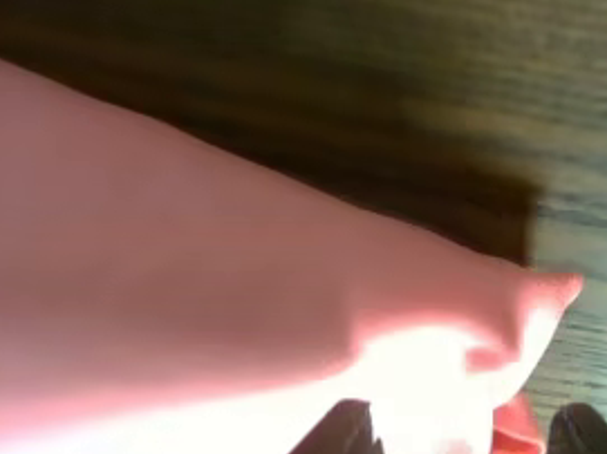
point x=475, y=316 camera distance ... 4.2 inches
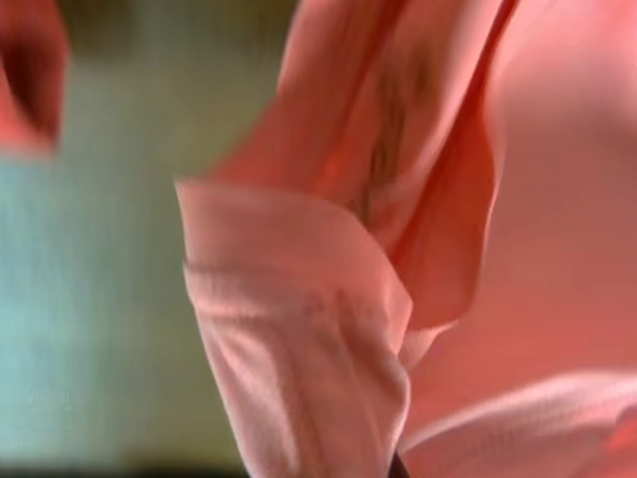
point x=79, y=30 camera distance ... 5.3 inches
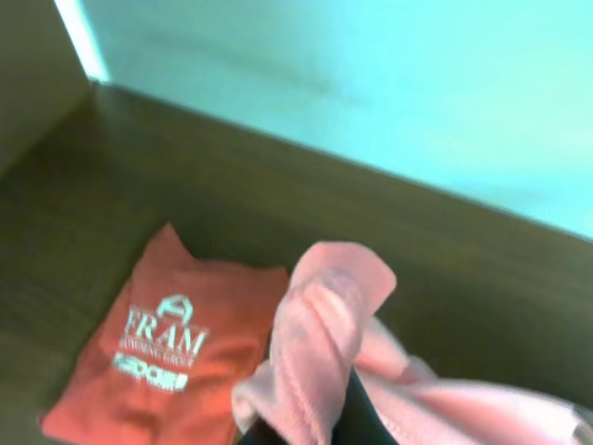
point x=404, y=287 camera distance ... 21.4 inches
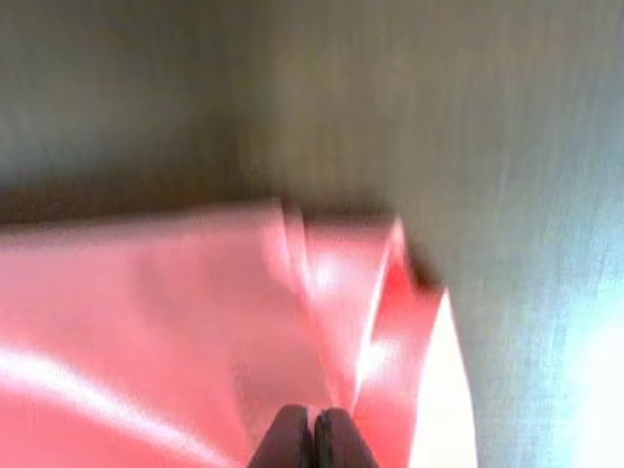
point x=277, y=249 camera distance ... 5.3 inches
